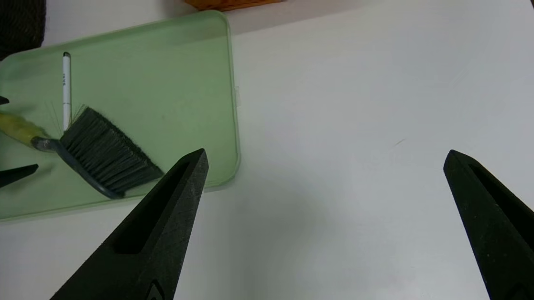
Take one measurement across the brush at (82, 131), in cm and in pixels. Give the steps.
Physical size ≈ 7.4 cm
Edges: (64, 161), (96, 111)
Size in pixels = √((96 − 64)² + (161 − 111)²) = 59 px
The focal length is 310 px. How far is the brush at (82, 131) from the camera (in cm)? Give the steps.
Distance from the camera = focal length × physical size / size in pixels = 310 × 7.4 / 59 = 38.9 cm
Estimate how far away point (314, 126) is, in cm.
39.8
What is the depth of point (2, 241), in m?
0.419
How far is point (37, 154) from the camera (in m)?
0.444
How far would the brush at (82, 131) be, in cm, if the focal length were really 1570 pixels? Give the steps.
Distance from the camera = focal length × physical size / size in pixels = 1570 × 7.4 / 59 = 196.9 cm
